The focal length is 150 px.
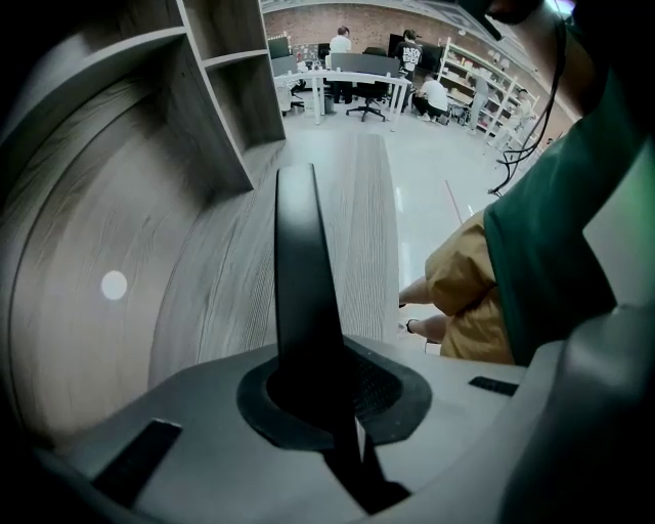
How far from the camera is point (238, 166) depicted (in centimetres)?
24.9

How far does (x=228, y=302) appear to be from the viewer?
0.661 ft

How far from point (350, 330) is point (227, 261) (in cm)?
21.6

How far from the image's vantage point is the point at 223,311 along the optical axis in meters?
0.196

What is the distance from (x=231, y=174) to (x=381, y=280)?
347 millimetres

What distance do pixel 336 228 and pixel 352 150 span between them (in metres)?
0.247

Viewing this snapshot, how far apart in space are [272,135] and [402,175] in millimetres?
1504

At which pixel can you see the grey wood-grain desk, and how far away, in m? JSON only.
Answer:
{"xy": [205, 298], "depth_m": 0.202}

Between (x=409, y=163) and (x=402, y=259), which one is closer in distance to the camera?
(x=402, y=259)

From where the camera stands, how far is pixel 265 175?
12.07 inches

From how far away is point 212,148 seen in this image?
0.214 metres

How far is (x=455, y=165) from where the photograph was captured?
150.6 centimetres

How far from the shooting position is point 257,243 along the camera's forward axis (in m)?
0.240

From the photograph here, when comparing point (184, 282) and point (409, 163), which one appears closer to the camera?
point (184, 282)

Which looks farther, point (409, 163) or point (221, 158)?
point (409, 163)

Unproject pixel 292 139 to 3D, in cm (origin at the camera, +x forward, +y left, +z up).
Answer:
(37.0, 10.1, 34.7)

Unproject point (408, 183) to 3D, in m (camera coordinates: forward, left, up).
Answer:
(1.353, -0.820, 0.775)

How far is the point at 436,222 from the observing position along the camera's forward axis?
1159 millimetres
